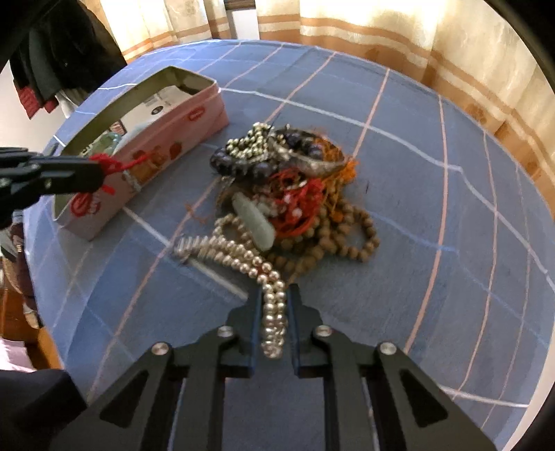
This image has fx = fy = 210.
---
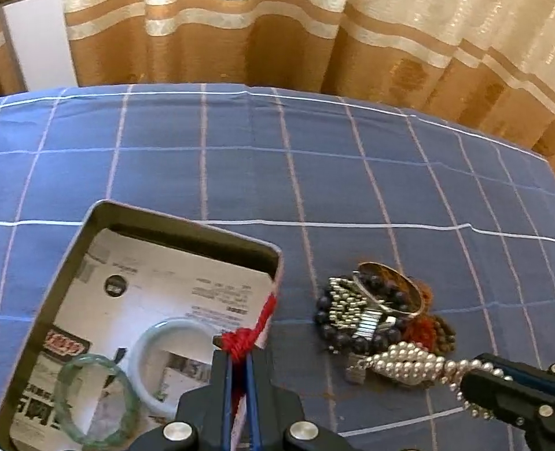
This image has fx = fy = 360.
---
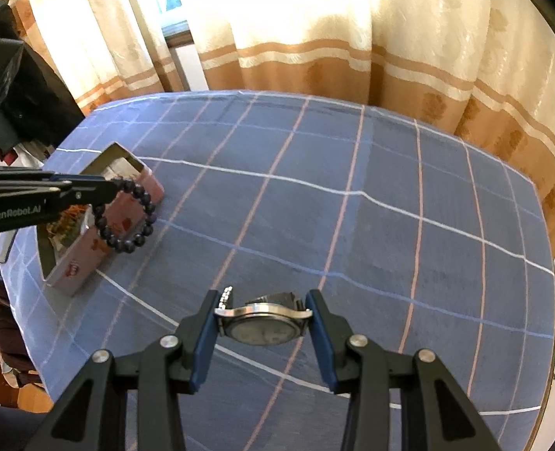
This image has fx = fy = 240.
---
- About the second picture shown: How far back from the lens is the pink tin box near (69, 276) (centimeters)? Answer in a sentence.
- Along the camera's viewing axis, the pink tin box near (69, 276) is 22.9 cm out.
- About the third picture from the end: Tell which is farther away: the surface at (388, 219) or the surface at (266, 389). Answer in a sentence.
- Between the surface at (388, 219) and the surface at (266, 389), the object deeper in the scene is the surface at (388, 219).
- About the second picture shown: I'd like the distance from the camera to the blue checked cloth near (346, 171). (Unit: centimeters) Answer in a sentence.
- Looking through the camera, the blue checked cloth near (346, 171) is about 37.5 cm away.
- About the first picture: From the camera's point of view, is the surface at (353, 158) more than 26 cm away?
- No
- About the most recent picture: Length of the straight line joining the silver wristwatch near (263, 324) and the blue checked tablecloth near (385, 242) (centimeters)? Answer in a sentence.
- The actual distance between the silver wristwatch near (263, 324) and the blue checked tablecloth near (385, 242) is close to 16.1 cm.
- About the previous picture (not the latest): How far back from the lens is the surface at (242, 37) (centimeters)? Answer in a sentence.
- The depth of the surface at (242, 37) is 64.7 cm.
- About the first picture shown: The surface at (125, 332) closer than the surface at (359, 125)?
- Yes
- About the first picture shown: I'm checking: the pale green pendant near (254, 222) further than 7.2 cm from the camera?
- Yes
